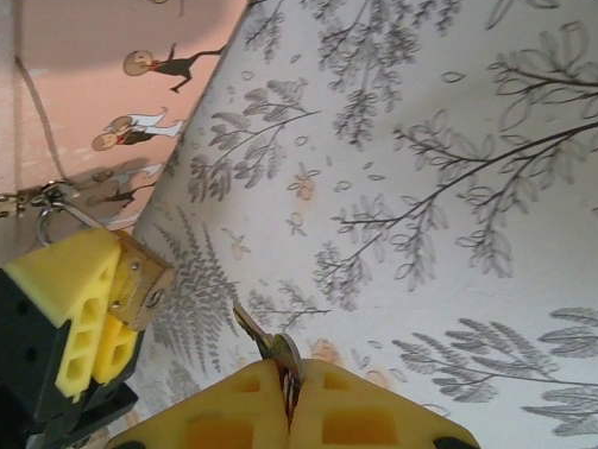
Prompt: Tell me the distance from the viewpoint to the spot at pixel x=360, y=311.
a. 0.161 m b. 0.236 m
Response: a

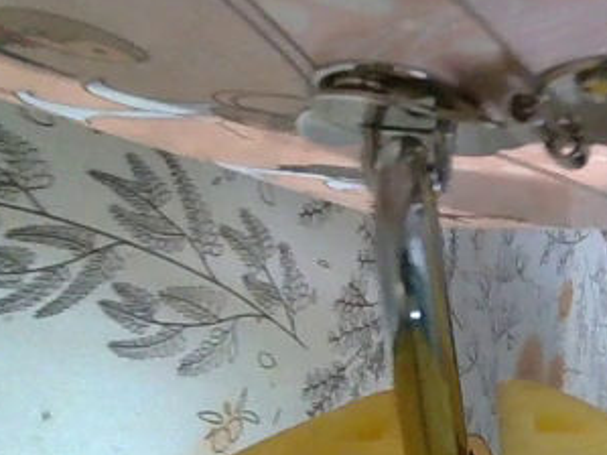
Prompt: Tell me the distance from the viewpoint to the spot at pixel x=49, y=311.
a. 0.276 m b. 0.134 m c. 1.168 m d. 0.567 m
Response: b

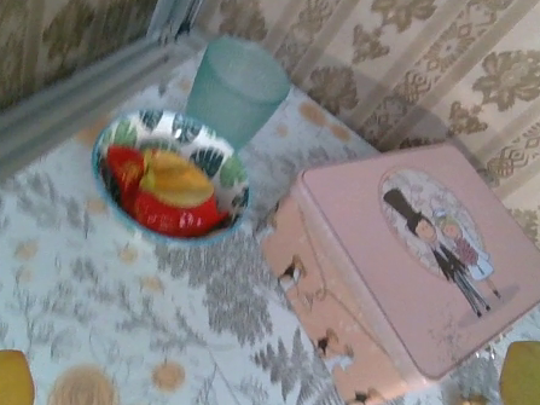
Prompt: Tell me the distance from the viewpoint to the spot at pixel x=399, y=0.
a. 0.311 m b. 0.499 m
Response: b

